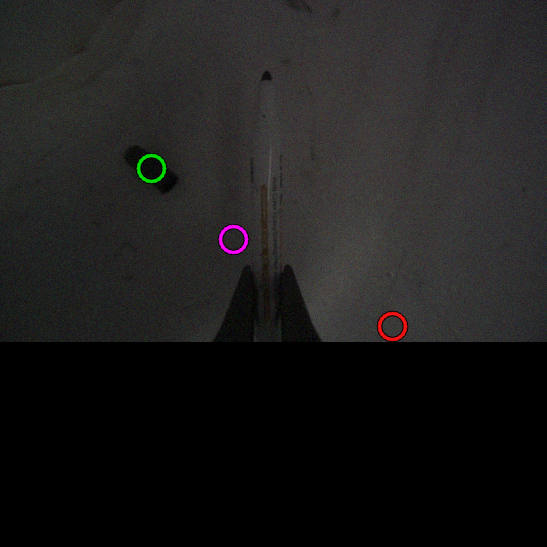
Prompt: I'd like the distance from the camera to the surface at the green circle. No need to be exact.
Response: 122 mm

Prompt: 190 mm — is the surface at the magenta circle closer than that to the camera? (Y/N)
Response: Y

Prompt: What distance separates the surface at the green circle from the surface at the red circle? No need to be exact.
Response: 180 mm

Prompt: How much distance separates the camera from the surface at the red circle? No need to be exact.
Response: 123 mm

